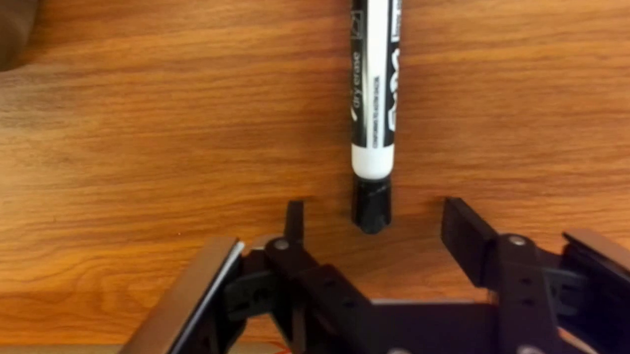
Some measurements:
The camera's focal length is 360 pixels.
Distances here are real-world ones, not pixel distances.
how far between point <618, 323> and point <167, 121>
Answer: 18.6 cm.
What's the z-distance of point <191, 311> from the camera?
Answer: 9.0 cm.
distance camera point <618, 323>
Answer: 11.0 cm.
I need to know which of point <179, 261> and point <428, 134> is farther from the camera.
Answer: Point <179, 261>.
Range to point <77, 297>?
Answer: 21.9 cm.
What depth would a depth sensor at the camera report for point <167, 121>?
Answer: 17.0 cm.
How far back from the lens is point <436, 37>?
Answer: 15.1 cm.
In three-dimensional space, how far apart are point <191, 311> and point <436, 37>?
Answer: 13.6 cm.
